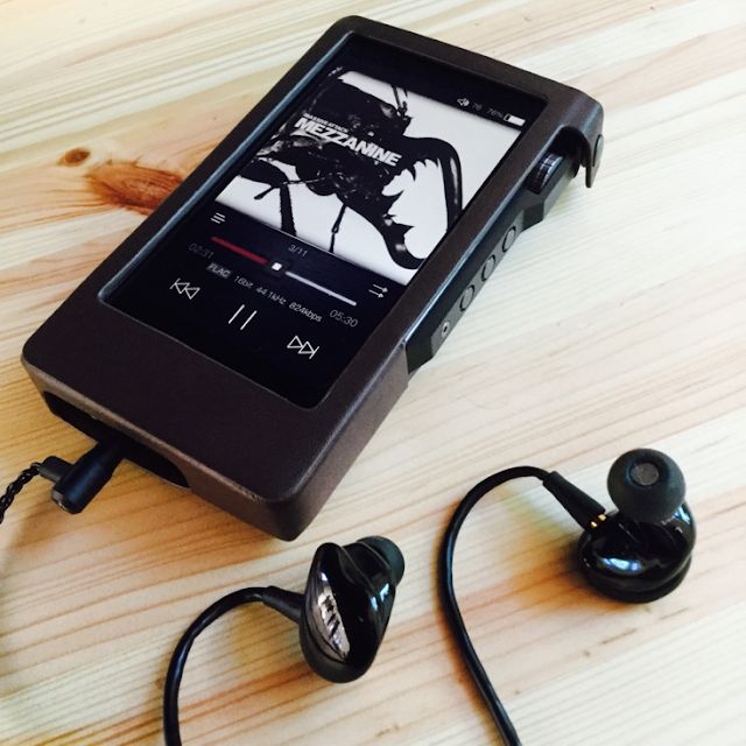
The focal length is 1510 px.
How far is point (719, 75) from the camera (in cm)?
38.2
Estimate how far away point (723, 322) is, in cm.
34.1
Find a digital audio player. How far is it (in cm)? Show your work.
Location: (312, 269)
Edge pixels: (126, 442), (527, 74)
Span in pixels = sqrt((527 - 126)^2 + (442 - 74)^2) = 544 px
Real span ≈ 11.9 cm
Depth = focal length * real span / span in pixels = 1510 * 11.9 / 544 = 33.0 cm
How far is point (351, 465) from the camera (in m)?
0.32
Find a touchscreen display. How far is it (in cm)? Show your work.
Location: (326, 219)
Edge pixels: (190, 345), (480, 79)
Span in pixels = sqrt((480 - 190)^2 + (345 - 79)^2) = 394 px
Real span ≈ 8.7 cm
Depth = focal length * real span / span in pixels = 1510 * 8.7 / 394 = 33.3 cm
